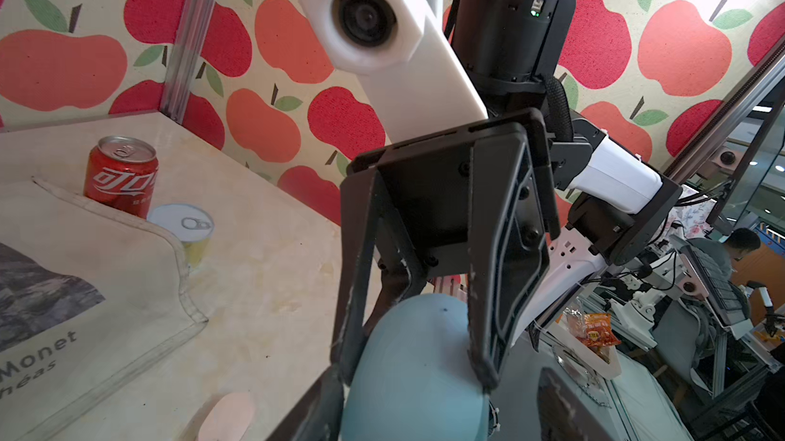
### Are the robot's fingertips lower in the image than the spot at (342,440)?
No.

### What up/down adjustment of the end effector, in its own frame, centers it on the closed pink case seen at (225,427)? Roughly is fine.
Move 25 cm down.

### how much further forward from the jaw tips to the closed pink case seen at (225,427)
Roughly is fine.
The closed pink case seen at (225,427): 13 cm.

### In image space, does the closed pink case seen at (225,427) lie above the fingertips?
No.

